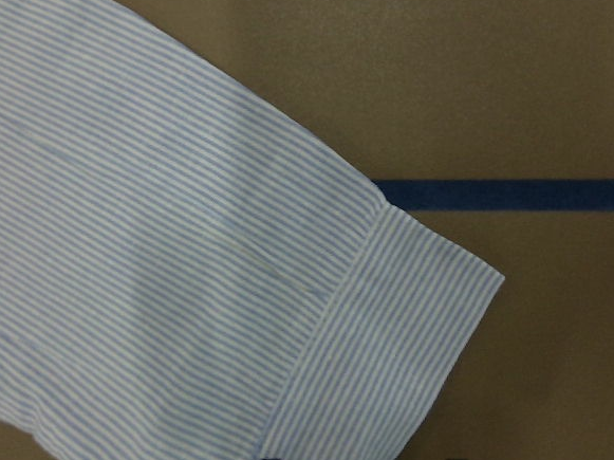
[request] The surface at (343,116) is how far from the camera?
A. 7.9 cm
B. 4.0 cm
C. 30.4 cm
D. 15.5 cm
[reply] D
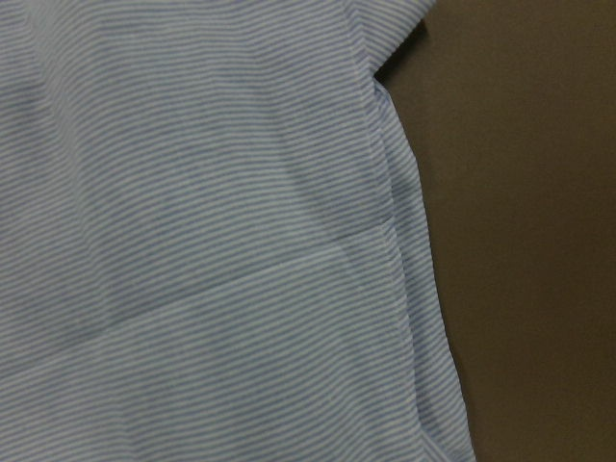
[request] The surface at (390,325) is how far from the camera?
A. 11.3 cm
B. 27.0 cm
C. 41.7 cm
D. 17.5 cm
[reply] D
